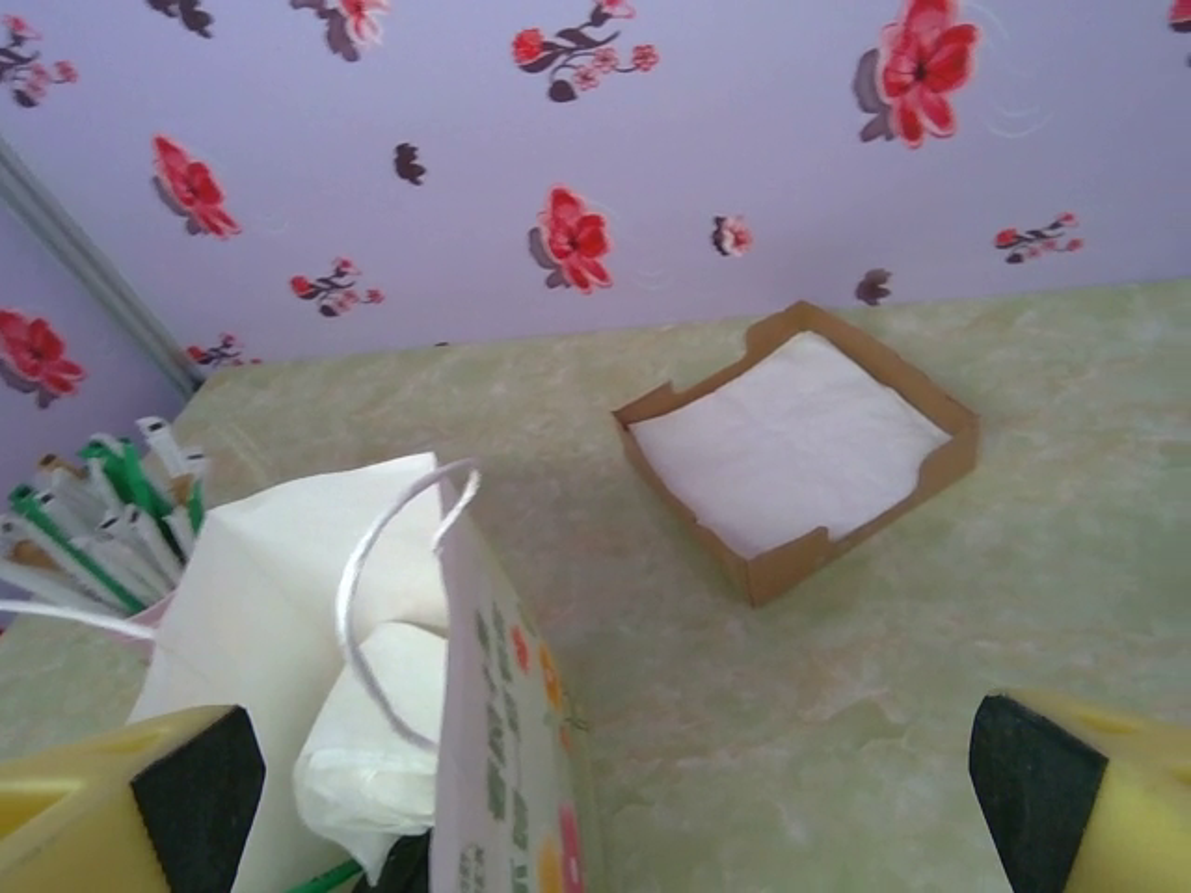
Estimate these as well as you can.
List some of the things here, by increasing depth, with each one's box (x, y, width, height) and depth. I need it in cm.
- white napkin: [294, 623, 153, 261]; 32.3 cm
- white paper gift bag: [130, 454, 317, 439]; 33.7 cm
- brown cardboard tray: [612, 301, 367, 305]; 49.9 cm
- white napkin: [631, 331, 318, 227]; 58.7 cm

